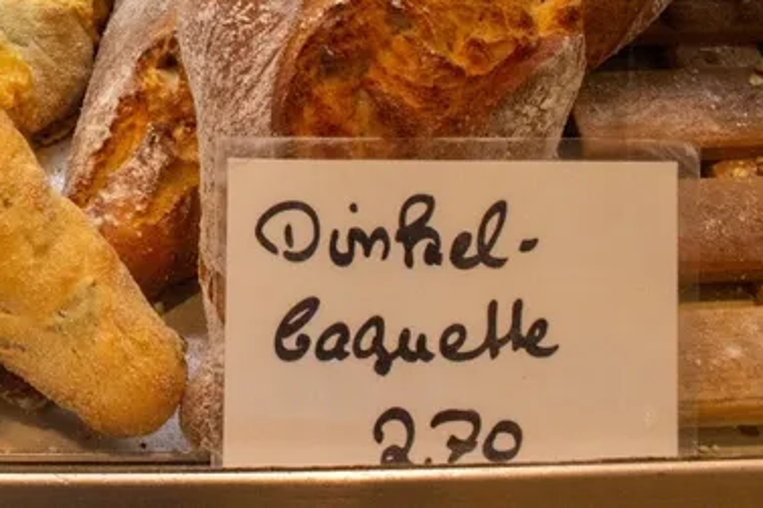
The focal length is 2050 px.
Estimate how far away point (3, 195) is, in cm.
59.0
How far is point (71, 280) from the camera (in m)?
0.60
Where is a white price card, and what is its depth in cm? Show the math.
Pixel: (450, 312)
Edge pixels: (227, 320), (676, 304)
Size in the image = √((676 - 227)² + (320 - 304)²) = 449 px
Real size ≈ 12.0 cm
Distance from the camera = focal length × real size / size in the image = 2050 × 12.0 / 449 = 54.8 cm
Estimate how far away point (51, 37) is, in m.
0.72
